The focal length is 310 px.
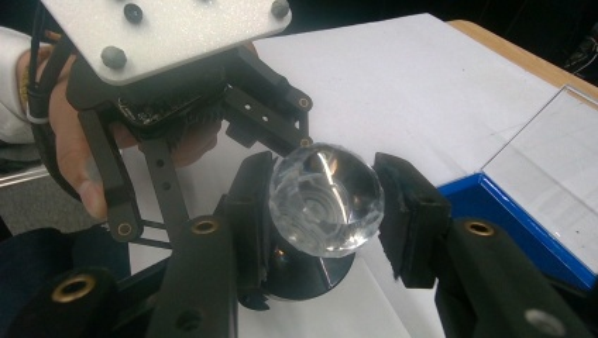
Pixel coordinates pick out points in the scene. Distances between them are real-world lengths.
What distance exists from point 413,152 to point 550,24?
1373 mm

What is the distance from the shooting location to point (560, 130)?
1.061 ft

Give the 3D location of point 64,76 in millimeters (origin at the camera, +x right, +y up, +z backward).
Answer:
(-125, 49, -162)

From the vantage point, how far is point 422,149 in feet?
0.96

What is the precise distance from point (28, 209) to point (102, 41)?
4.007 ft

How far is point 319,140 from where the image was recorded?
0.962ft

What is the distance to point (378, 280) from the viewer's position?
0.20m

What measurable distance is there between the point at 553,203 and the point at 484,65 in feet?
0.76

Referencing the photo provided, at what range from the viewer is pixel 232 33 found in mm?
88

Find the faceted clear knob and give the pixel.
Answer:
(326, 199)

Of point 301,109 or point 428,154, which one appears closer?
point 301,109

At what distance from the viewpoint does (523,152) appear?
295mm

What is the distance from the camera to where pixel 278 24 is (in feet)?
0.31

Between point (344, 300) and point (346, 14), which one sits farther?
point (346, 14)

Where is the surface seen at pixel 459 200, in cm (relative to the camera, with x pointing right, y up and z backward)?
(12.3, -2.5, -23.4)

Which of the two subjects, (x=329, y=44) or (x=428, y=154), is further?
(x=329, y=44)

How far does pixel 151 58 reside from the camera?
0.08 meters

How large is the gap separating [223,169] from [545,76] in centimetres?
46.2
